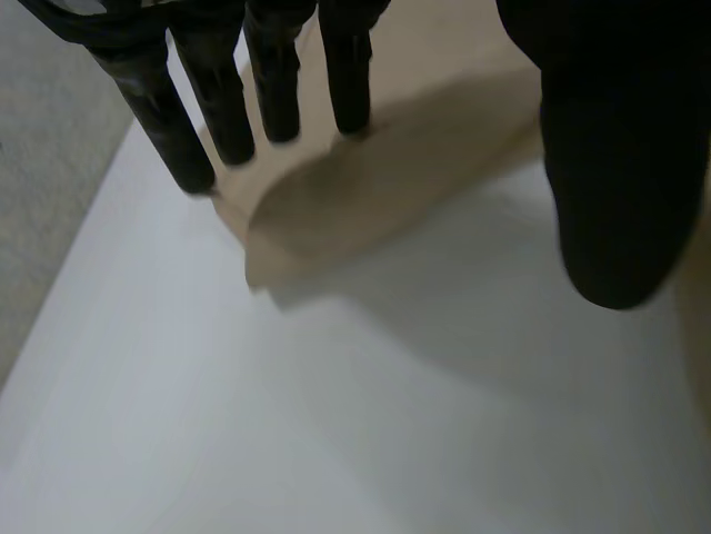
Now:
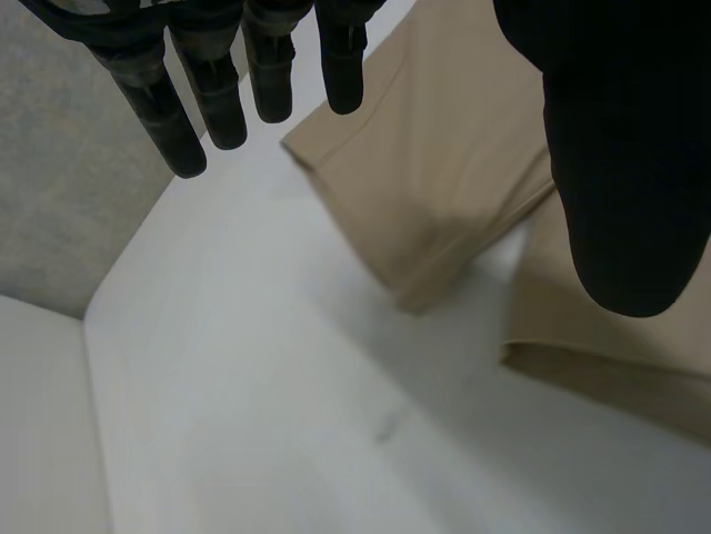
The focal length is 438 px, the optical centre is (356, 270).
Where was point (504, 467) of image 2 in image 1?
out of view
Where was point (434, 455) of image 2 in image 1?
out of view
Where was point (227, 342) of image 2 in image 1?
[142, 512]
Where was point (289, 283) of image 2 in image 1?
[221, 403]
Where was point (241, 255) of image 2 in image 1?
[150, 359]
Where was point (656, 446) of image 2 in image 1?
out of view
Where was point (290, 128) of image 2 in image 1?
hidden
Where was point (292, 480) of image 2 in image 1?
out of view
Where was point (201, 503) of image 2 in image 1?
out of view
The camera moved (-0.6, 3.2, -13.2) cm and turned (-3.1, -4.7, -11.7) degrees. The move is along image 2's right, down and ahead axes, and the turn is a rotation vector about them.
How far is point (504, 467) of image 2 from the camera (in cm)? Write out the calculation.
In image 1: out of view, so can't triangulate
Depth ≈ 20.0 cm
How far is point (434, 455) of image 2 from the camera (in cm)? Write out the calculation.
In image 1: out of view, so can't triangulate
Depth ≈ 22.2 cm
